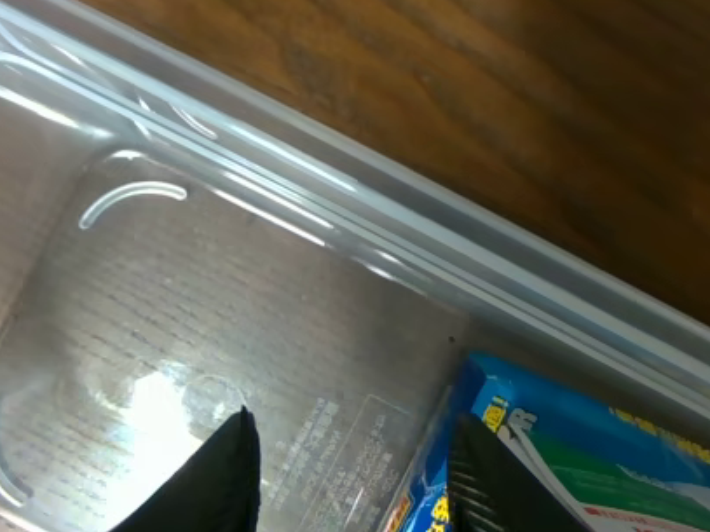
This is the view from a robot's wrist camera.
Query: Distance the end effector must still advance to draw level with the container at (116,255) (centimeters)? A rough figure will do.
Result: Measured along the approach axis, the fingertips are short of the container by 7 cm.
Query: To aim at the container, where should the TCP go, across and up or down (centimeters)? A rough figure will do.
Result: In its own frame, the gripper should go toward the container by 7 cm left and 0 cm up.
